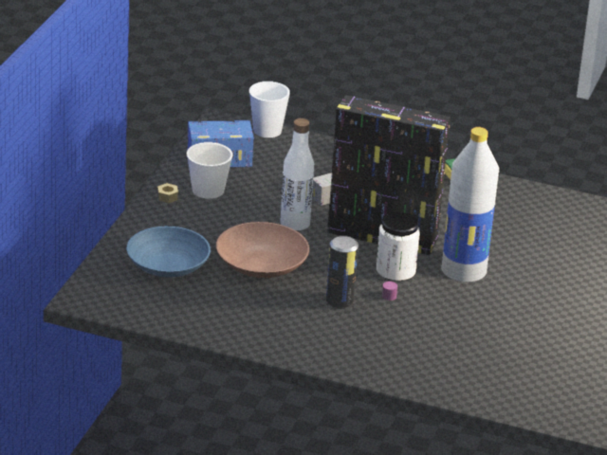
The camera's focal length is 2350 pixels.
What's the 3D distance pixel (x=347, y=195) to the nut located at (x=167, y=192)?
38 cm

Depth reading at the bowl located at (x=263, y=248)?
460 cm

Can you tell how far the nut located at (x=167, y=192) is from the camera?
473 cm

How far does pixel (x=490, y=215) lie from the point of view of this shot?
449 cm

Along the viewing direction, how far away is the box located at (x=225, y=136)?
483 cm

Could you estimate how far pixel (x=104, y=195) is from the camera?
515 cm

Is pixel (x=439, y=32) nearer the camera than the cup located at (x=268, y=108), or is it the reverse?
The cup located at (x=268, y=108)

